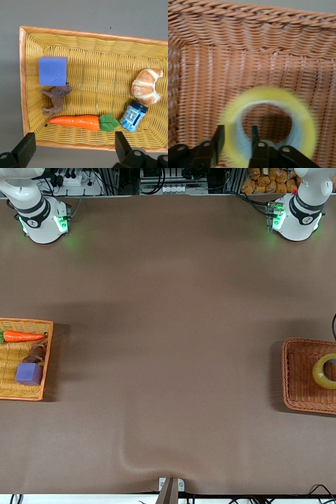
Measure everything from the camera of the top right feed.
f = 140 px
<question>Depth comparison between the basket floor @ column 201, row 87 and the tape @ column 274, row 95: which is farther?</question>
<answer>the basket floor</answer>
<question>i need the depth for the spot at pixel column 293, row 49
Report lengths in cm.</question>
<answer>19.6 cm</answer>
<question>How much distance lies between the basket floor @ column 201, row 87 and the tape @ column 274, row 95, point to point? Report lengths in cm.</question>
<answer>11.2 cm</answer>
<question>Camera distance of the spot at pixel column 235, row 51? Report lengths in cm.</question>
<answer>20.8 cm</answer>
<question>I need to know which is nearer the camera, the spot at pixel column 190, row 104 or the spot at pixel column 225, row 10.</question>
<answer>the spot at pixel column 225, row 10</answer>
<question>Find the depth of the spot at pixel column 224, row 82. Report lengths in cm.</question>
<answer>21.0 cm</answer>
<question>Can you tell how far the spot at pixel column 269, row 61 is from the camera? Report lengths in cm.</question>
<answer>20.8 cm</answer>
